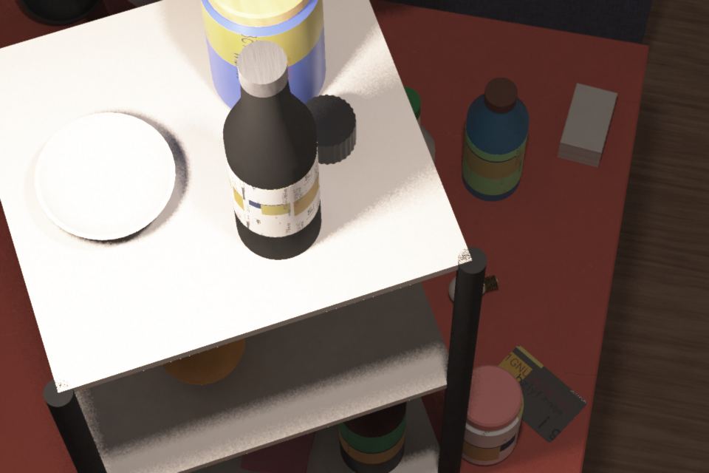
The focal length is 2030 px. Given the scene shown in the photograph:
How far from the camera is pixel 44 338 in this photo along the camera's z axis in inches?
54.85

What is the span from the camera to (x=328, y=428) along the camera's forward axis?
1.88 metres

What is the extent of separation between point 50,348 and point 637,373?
1.53m

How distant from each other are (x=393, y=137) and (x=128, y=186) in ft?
0.63

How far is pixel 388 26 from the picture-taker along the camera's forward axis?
6.773ft

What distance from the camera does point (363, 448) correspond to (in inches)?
70.40

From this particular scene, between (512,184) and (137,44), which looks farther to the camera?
(512,184)

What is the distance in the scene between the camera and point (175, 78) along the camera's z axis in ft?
4.83

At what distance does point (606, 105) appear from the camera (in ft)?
6.52

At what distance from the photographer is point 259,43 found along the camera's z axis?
1.22 metres

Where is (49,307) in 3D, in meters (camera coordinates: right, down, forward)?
(-0.211, 0.049, 1.402)

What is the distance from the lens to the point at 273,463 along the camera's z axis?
1.86 meters

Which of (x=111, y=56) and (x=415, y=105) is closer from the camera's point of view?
(x=111, y=56)

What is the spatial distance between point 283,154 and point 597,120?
75.9 centimetres

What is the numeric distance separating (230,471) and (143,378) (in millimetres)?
252

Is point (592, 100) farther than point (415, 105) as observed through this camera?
Yes

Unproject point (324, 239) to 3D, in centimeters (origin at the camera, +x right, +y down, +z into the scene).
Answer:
(-2.1, 0.2, 142.1)
